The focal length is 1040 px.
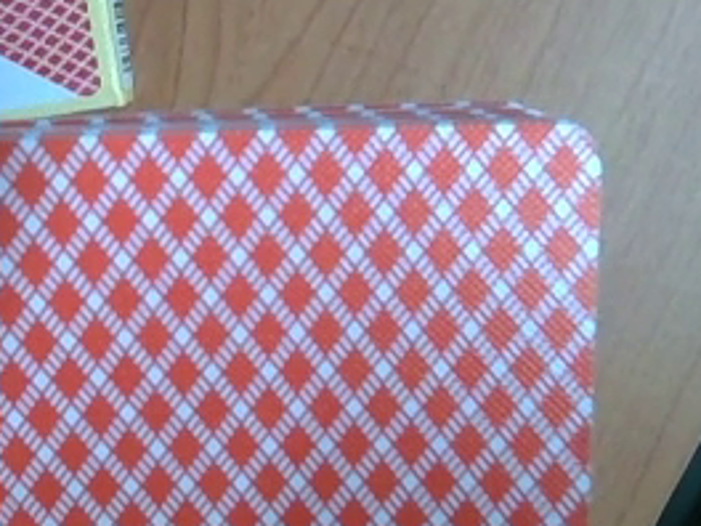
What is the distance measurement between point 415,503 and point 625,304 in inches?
6.96

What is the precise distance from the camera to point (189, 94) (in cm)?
22.3

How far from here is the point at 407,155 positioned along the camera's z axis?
0.070 metres

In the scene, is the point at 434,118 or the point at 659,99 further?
the point at 659,99

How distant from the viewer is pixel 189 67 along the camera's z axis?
0.222m

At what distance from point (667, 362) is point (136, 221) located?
0.652ft

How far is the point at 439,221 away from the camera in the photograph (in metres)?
0.071

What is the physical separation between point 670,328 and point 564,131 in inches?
7.14

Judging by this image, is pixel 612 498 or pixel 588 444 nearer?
pixel 588 444

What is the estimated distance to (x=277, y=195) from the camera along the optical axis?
0.068m

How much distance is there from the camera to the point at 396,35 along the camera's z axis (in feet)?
0.735

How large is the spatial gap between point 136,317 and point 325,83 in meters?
0.164

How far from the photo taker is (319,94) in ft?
0.740

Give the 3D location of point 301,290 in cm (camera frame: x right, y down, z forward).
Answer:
(-0.3, 0.2, 6.9)

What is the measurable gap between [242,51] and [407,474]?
6.40 inches

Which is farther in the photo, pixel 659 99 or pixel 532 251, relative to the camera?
pixel 659 99

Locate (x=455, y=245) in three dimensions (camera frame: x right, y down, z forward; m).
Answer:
(0.007, -0.001, 0.071)

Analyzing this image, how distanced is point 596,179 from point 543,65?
16.1 cm

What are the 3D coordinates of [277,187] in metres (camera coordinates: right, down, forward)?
(-0.005, -0.005, 0.067)

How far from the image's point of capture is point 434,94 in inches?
8.96

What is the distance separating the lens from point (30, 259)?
64mm
